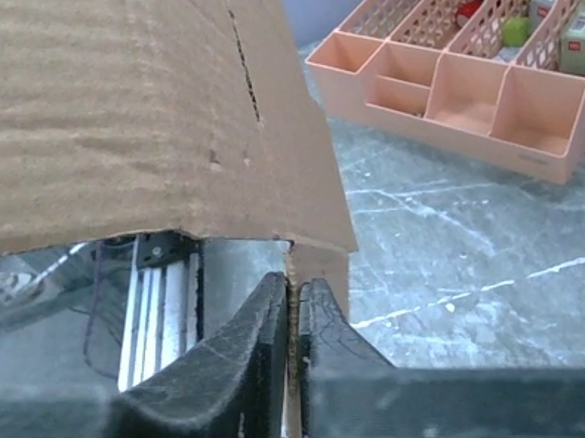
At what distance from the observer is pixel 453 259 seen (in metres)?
0.572

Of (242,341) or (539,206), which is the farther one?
(539,206)

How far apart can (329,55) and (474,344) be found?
1.329 feet

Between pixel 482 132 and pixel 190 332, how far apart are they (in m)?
0.387

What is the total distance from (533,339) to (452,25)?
1.513 ft

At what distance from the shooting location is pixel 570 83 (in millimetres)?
552

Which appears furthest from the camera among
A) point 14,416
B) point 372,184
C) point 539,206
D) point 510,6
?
point 510,6

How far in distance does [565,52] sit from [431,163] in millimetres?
194

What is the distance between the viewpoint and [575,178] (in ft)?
1.897

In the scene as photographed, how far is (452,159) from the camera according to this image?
65.2 cm

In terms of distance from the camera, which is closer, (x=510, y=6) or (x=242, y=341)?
(x=242, y=341)

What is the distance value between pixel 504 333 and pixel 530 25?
1.313ft

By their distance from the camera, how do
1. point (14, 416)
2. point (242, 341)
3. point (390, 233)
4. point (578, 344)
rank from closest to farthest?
point (14, 416)
point (242, 341)
point (578, 344)
point (390, 233)

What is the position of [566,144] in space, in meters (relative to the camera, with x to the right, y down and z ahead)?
(0.292, -0.080, 0.605)

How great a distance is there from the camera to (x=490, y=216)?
587mm

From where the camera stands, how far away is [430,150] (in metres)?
0.672

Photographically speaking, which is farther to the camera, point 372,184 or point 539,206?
point 372,184

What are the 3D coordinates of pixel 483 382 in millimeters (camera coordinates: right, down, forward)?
(12, 10, 37)

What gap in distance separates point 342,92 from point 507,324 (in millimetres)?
345

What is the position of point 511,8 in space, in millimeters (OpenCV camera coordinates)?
(278, -268, 721)

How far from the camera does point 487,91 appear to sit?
632 millimetres

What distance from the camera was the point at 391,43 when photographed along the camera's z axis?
0.676m

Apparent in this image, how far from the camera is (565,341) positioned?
484 millimetres
